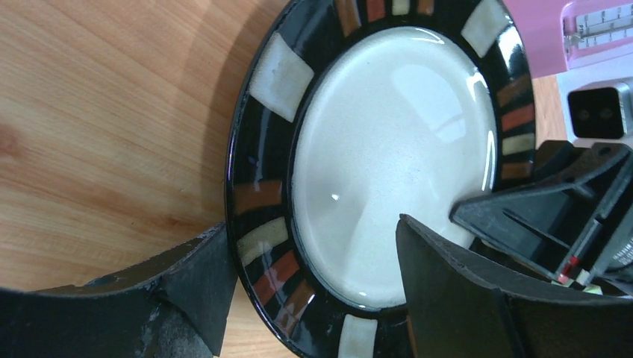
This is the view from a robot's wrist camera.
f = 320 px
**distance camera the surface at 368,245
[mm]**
Roughly 187 mm.

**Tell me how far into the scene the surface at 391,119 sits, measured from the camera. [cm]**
17.9 cm or so.

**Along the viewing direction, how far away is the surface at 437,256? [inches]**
Its depth is about 3.8 in.

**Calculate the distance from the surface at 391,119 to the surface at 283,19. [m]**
Somewhere around 0.084 m.

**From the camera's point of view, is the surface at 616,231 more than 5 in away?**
yes

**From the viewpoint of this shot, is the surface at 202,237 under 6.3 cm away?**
no

